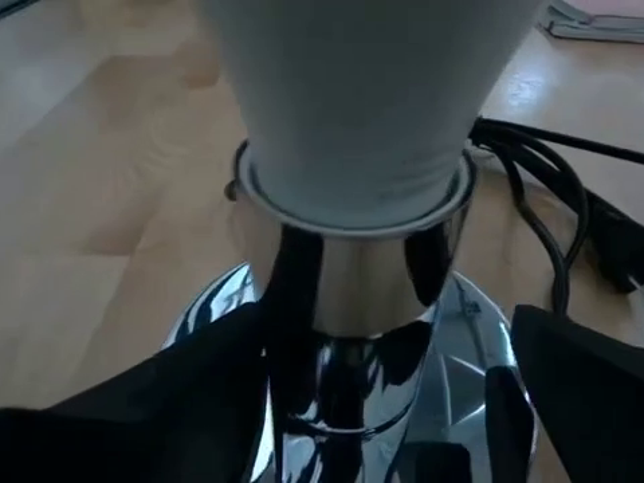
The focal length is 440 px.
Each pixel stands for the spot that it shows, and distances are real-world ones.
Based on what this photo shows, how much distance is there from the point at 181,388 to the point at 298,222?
1.25 inches

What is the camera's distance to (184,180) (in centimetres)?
21.2

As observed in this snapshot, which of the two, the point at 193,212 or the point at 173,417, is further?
the point at 193,212

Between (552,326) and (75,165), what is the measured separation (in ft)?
0.72

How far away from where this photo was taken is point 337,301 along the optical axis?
81 millimetres

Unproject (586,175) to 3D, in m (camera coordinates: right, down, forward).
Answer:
(0.147, -0.037, 0.232)

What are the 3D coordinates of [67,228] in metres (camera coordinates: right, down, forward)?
(-0.103, -0.005, 0.181)

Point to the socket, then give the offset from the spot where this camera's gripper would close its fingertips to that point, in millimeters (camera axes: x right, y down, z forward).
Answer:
(350,334), offset (-10, 0, -21)

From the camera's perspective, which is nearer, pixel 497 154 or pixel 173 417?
pixel 173 417

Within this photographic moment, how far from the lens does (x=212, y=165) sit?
0.732ft

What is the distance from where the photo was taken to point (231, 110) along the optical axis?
0.895 ft

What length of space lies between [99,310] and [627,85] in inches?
16.26

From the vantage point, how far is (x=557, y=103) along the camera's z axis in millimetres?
309

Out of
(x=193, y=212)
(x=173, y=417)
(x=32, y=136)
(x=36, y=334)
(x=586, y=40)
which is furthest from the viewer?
(x=586, y=40)

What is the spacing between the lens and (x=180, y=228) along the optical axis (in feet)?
0.60

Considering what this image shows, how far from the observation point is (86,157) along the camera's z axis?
0.22 m

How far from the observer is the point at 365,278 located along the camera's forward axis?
77 millimetres
